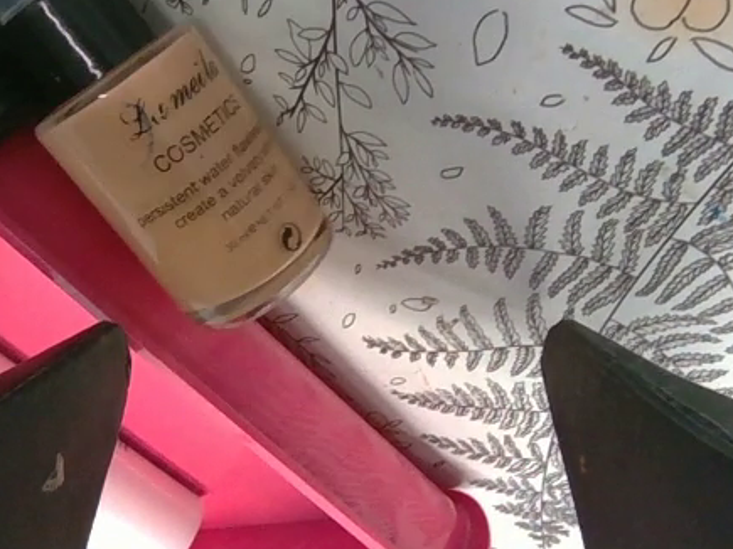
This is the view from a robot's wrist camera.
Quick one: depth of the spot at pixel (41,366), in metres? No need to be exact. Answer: Approx. 0.11 m.
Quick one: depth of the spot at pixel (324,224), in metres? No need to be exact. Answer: Approx. 0.15 m.
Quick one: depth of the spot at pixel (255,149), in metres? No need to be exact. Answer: Approx. 0.14 m.
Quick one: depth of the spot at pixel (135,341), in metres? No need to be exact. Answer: Approx. 0.15 m.
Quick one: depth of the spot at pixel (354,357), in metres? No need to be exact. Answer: Approx. 0.20 m.
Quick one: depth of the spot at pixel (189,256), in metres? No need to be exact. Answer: Approx. 0.14 m.
